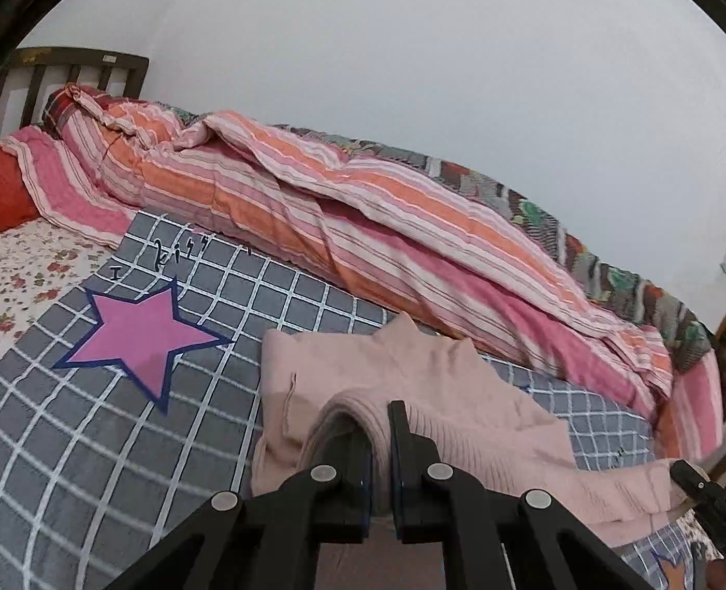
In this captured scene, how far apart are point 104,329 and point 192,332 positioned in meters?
0.097

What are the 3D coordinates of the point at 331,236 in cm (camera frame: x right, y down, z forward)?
(-4.3, -7.9, 42.5)

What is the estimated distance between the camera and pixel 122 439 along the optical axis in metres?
0.160

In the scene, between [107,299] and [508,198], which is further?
[508,198]

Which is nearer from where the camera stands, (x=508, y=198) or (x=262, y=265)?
(x=262, y=265)

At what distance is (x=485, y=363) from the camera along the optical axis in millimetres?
409

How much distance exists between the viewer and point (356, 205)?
40.4cm

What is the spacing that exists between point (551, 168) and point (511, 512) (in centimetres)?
77.7

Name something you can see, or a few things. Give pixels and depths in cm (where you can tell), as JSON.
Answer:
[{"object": "pale pink knit garment", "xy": [435, 383], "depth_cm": 36.6}, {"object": "grey checked sheet", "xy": [72, 435]}]

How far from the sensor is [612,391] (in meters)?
0.451

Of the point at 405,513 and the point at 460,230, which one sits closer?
the point at 405,513

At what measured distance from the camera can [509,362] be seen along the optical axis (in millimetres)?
439

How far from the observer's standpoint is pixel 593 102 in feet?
1.789

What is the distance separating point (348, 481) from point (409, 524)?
2.0 centimetres

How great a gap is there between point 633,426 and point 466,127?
724mm

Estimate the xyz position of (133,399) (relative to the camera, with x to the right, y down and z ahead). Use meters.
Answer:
(-0.183, 0.076, 0.194)

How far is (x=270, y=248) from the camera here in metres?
0.430

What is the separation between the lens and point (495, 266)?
0.426m
